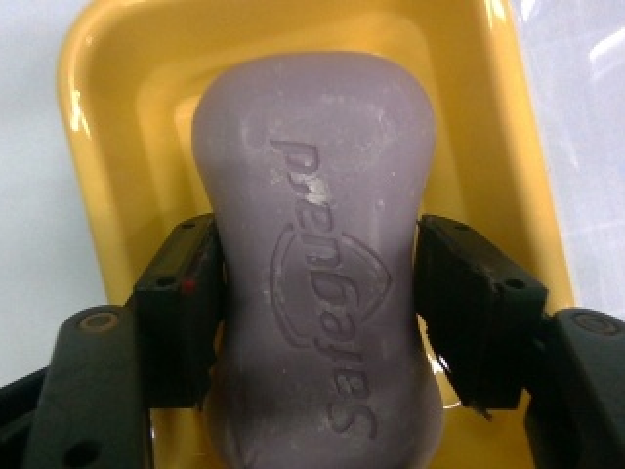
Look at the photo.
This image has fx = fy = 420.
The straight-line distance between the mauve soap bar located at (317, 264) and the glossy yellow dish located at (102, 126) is 52 mm.
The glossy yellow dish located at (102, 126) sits 82 mm from the camera.
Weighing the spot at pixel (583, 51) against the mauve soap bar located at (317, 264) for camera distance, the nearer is the mauve soap bar located at (317, 264).
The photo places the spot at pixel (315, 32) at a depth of 102 mm.
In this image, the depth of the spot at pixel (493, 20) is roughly 85 mm.
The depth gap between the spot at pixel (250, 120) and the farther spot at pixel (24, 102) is 42 mm.
